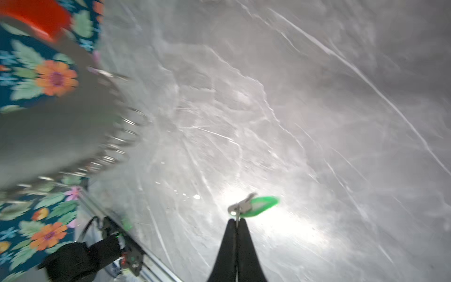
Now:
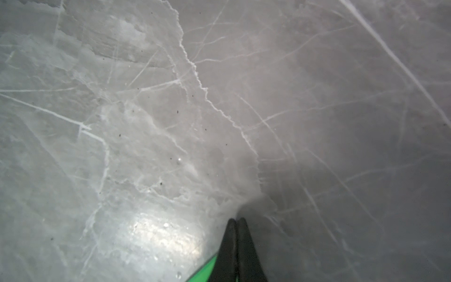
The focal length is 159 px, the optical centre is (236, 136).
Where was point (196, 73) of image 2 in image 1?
[273, 113]
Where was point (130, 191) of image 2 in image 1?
[251, 164]
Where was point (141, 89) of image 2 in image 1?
[250, 122]
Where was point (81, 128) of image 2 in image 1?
[229, 140]
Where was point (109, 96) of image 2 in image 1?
[238, 126]
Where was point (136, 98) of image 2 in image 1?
[248, 126]
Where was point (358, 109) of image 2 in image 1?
[357, 125]
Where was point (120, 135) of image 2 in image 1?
[244, 142]
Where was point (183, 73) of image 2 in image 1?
[267, 114]
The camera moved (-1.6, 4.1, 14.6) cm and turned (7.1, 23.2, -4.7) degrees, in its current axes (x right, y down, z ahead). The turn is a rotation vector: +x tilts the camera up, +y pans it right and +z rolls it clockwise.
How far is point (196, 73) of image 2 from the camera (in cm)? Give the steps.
In image 1: (273, 113)
Lens distortion: small
With the camera's turn undone = (273, 113) rotated by (-7.1, -23.2, 4.7) degrees = (209, 134)
Parallax in y = 134 - 73 = 61 px
Pixels from centre = 134 - 136 = -2 px
Depth = (focal length * move down - pixels from centre * move ahead) / parallax = (159 * 4.1 - (-2) * 14.6) / 61 = (651.9 - (-29.2)) / 61 = 681.1 / 61 = 11.2 cm
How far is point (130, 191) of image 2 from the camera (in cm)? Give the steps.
In image 1: (251, 164)
Lens distortion: small
With the camera's turn undone = (251, 164) rotated by (-7.1, -23.2, 4.7) degrees = (181, 186)
Parallax in x = 181 - 130 = 51 px
Pixels from centre = 181 - 236 = -55 px
Depth = (focal length * move right - pixels from centre * move ahead) / parallax = (159 * (-1.6) - (-55) * 14.6) / 51 = (-254.4 - (-803)) / 51 = 548.6 / 51 = 10.8 cm
